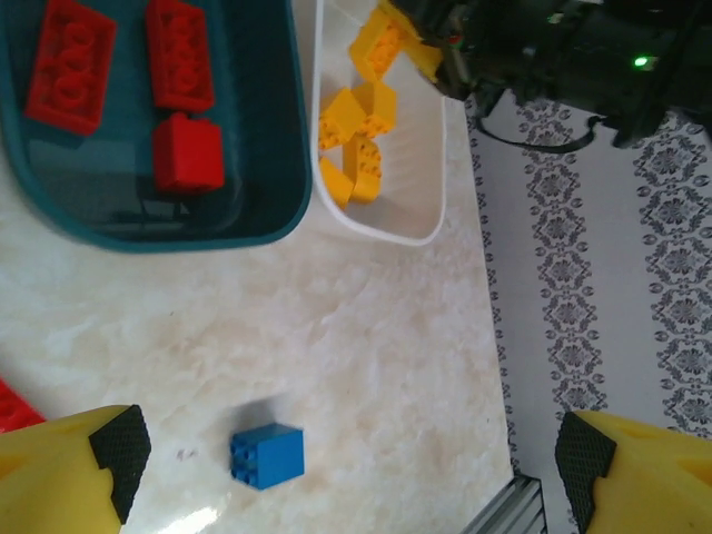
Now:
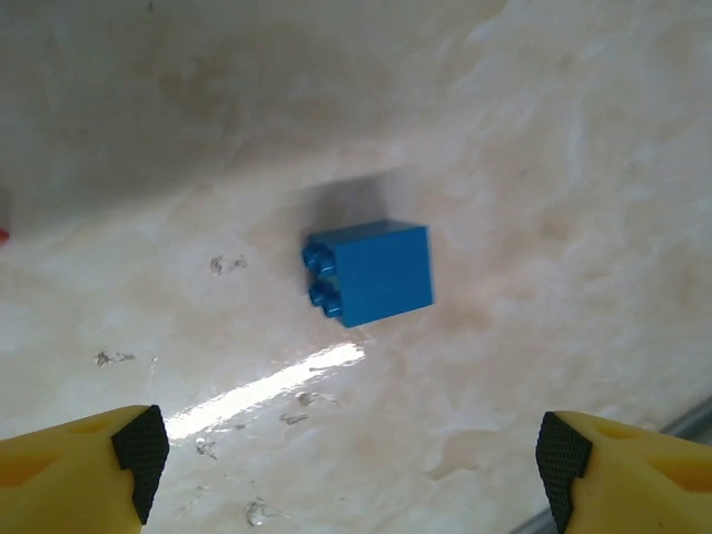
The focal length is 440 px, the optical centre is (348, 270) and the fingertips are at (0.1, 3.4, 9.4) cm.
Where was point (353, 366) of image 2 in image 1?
[249, 519]
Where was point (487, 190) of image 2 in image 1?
[329, 403]
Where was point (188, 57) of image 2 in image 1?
[184, 337]
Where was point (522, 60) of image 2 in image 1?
[346, 332]
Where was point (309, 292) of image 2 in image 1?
[232, 469]
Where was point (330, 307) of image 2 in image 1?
[251, 478]
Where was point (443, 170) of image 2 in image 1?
[306, 392]
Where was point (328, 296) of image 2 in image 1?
[250, 472]
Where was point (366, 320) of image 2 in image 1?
[269, 485]
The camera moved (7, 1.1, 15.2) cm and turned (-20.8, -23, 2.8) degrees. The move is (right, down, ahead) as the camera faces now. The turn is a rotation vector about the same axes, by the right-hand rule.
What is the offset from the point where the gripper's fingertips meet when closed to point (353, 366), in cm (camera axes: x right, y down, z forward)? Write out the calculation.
Same point in image 1: (249, 519)
Lens distortion: small
Corrected for the turn = (249, 519) rotated by (20.8, 23, -2.8) degrees = (438, 335)
Parallax in x = 438 - 353 = 85 px
Pixels from centre = 438 - 348 = 90 px
Depth = (focal length × move right - pixels from centre × move ahead) / parallax = (440 × 7 - 90 × 15.2) / 85 = (3080 - 1368) / 85 = 1712 / 85 = 20.1 cm
Right of the camera = (x - centre x) × depth / focal length = (353 - 348) × 20.1 / 440 = 0.2 cm
Down from the camera = (y - centre y) × depth / focal length = (366 - 270) × 20.1 / 440 = 4.4 cm
From the fingertips = (right, down, depth) - fingertips = (0.2, 4.4, 20.1) - (0.1, 3.4, 9.4) = (0.1, 1.0, 10.7) cm
Between the fingers? no
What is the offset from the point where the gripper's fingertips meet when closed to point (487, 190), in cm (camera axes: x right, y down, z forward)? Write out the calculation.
Same point in image 1: (329, 403)
Lens distortion: small
Corrected for the turn = (329, 403) rotated by (20.8, 23, -2.8) degrees = (514, 237)
Parallax in y = 237 - 190 = 47 px
Pixels from centre = 237 - 270 = -33 px
Depth = (focal length × move down - pixels from centre × move ahead) / parallax = (440 × 1.1 - (-33) × 15.2) / 47 = (484 - (-501.6)) / 47 = 985.6 / 47 = 21.0 cm
Right of the camera = (x - centre x) × depth / focal length = (487 - 348) × 21.0 / 440 = 6.6 cm
Down from the camera = (y - centre y) × depth / focal length = (190 - 270) × 21.0 / 440 = -3.8 cm
From the fingertips = (right, down, depth) - fingertips = (6.6, -3.8, 21.0) - (0.1, 3.4, 9.4) = (6.5, -7.2, 11.6) cm
Between the fingers? no
